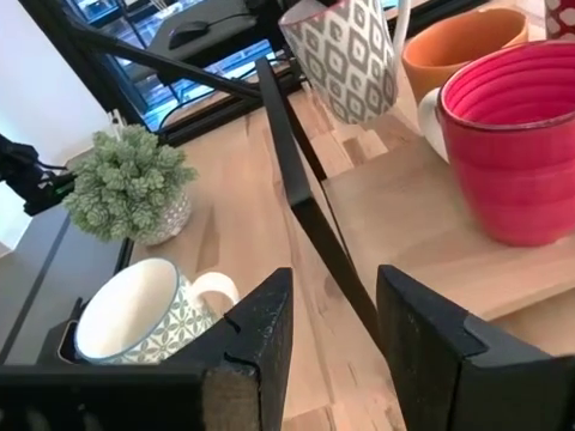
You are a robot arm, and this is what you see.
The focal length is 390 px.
If I push the green spiky plant ball from its right side, will it move toward the centre or away from the centre of the photo?
Away from the centre.
If the green spiky plant ball were moved slightly leftward in the frame, would it get farther from the red mug at (519, 93) in the image?
Yes.
Turn the image a quarter turn counterclockwise. Which of the green-patterned mug at (145, 315) or the green spiky plant ball would then be further left?
The green spiky plant ball.
In image coordinates where y increases downward, which object has the smaller y value: the red mug at (519, 93) or the green spiky plant ball?
The red mug.
The gripper is over the red mug at (519, 93) and must go to the green-patterned mug at (145, 315). Which way across the image should it move, right or left?
Left.
Would it be accurate to say the green spiky plant ball is farther from the camera than the red mug at (519, 93)?
Yes.
